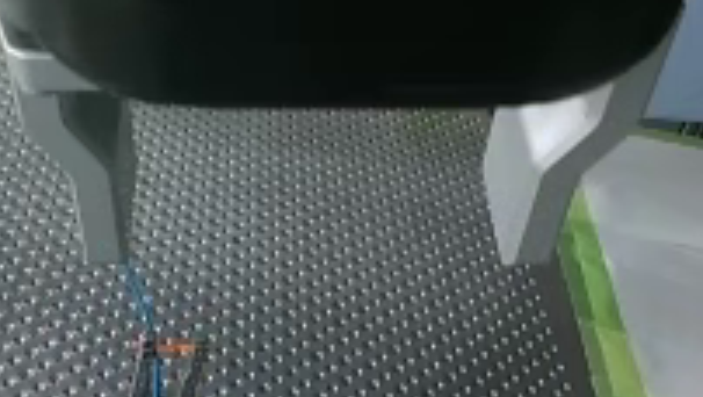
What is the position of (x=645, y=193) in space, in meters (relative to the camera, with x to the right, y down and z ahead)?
(0.288, -0.005, 1.086)

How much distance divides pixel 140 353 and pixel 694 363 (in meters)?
0.45

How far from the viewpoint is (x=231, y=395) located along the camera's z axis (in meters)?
0.71

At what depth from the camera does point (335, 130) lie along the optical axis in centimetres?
103.0

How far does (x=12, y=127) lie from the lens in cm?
89.7

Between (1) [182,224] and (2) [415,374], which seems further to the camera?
(1) [182,224]

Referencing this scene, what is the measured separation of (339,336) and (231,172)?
0.21 meters

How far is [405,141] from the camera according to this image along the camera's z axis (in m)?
1.05

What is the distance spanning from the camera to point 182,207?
86.8cm

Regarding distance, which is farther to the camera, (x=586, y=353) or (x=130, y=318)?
(x=586, y=353)

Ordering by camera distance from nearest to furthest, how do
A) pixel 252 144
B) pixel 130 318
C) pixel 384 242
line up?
1. pixel 130 318
2. pixel 384 242
3. pixel 252 144

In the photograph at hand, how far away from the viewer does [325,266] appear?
0.86 meters

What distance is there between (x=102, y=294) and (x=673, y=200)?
0.60 m

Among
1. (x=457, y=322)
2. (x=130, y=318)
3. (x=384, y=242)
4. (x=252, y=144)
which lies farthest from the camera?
(x=252, y=144)

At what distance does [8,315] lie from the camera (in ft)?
2.36

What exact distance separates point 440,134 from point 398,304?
28.2 centimetres

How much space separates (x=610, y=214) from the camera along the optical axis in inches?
40.78

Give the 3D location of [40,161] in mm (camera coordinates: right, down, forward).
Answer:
(-261, -31, 867)

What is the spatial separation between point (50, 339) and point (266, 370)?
152mm

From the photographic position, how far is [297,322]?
2.598ft

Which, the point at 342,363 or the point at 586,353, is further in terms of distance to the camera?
the point at 586,353

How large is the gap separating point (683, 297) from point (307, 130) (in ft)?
1.20

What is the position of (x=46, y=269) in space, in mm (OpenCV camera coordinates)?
(-224, 53, 763)
